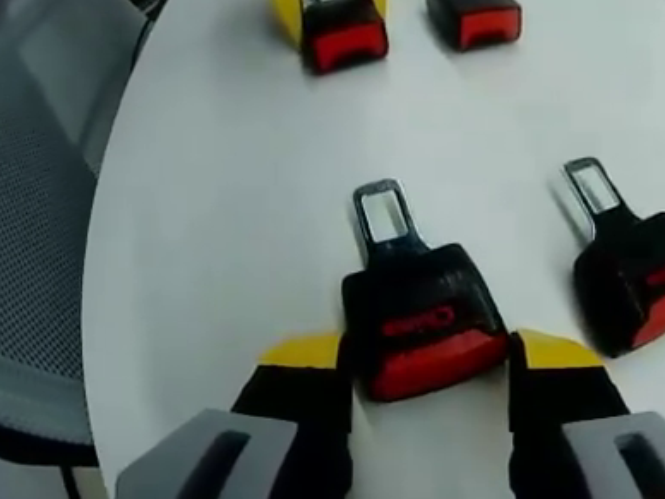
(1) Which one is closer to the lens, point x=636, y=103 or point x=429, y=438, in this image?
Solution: Point x=429, y=438.
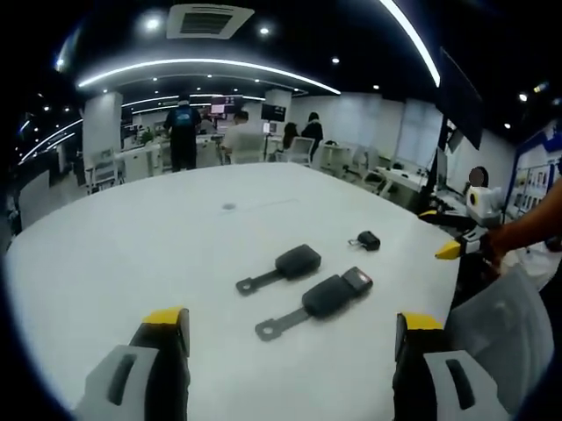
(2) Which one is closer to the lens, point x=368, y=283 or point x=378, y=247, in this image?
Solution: Point x=368, y=283.
